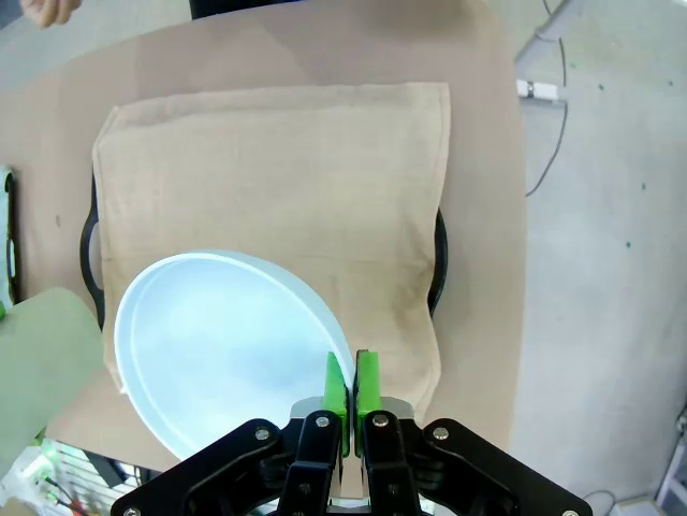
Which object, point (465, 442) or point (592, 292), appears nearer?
point (465, 442)

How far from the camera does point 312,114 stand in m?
0.38

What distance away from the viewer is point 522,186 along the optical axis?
376 millimetres

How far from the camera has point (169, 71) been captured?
0.40m

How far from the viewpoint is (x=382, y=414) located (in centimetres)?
10.9

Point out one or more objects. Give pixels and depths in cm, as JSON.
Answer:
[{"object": "beige mat", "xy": [280, 184], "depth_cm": 39.5}, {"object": "light blue bowl", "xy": [221, 345], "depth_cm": 16.1}]

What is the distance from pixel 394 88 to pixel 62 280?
0.49 m

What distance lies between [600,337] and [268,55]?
4.699ft

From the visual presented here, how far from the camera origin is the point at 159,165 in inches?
15.93

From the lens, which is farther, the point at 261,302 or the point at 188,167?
the point at 188,167

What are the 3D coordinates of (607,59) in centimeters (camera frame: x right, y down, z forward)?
(100.1, -80.0, 111.9)

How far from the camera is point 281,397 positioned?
0.17 meters

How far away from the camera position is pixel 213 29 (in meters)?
0.39

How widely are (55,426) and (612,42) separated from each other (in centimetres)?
201.9

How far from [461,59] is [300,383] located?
0.37 meters

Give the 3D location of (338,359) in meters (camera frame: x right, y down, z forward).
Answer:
(-0.003, 0.032, 0.131)

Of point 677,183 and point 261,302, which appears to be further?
point 677,183

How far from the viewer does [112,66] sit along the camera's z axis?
402 mm
